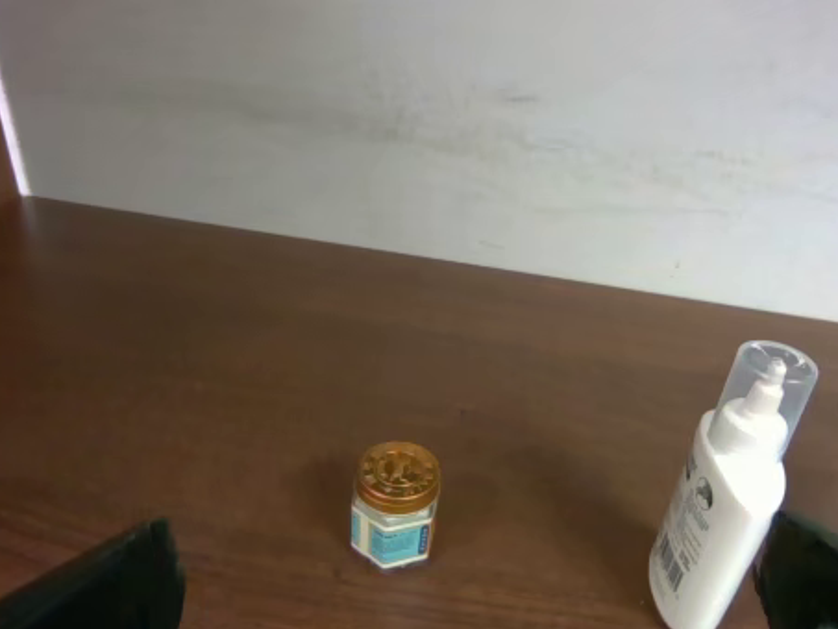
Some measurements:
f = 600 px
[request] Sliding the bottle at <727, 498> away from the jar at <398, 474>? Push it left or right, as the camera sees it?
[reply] Right
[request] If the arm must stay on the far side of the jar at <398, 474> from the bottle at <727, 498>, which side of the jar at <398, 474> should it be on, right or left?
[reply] Left
